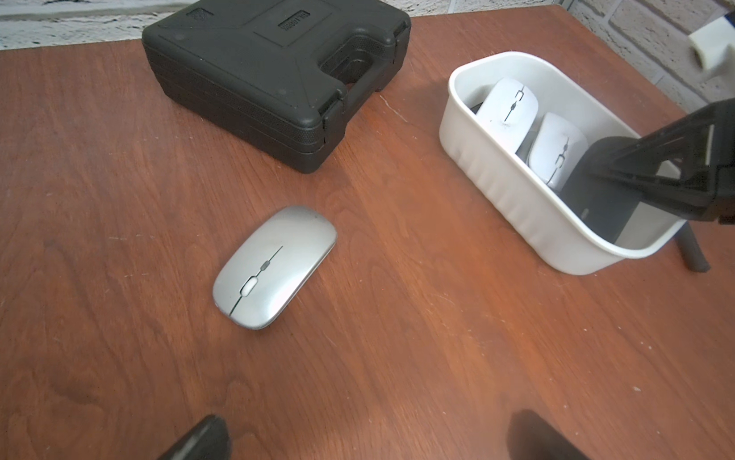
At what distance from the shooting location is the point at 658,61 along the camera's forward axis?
1.815 feet

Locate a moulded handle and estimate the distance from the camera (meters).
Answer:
[368, 87], 0.336 meters

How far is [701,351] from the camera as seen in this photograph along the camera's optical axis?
27.9 cm

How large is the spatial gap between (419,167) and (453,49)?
0.833 feet

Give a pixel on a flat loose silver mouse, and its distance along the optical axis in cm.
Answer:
[274, 266], 23.2 cm

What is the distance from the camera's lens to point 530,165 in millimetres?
310

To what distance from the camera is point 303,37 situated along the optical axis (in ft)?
1.045

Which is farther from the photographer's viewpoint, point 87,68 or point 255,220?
point 87,68

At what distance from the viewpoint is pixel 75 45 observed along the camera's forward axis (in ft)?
1.189

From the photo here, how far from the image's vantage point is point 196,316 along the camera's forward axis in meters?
0.229

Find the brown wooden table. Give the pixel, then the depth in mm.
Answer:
[414,370], 231 mm

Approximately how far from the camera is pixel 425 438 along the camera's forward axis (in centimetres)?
20.8

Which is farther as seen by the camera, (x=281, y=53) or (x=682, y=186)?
(x=281, y=53)

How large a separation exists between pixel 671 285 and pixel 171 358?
47.9 cm

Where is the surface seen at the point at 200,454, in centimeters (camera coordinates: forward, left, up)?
(7.5, 4.3, -5.5)

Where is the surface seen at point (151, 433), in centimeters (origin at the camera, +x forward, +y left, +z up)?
(18.8, 13.9, -12.3)

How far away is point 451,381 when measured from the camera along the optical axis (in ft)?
0.758

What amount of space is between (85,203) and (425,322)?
0.309 m

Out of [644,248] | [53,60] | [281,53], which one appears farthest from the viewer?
[53,60]

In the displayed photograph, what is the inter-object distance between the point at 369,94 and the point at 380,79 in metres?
0.027
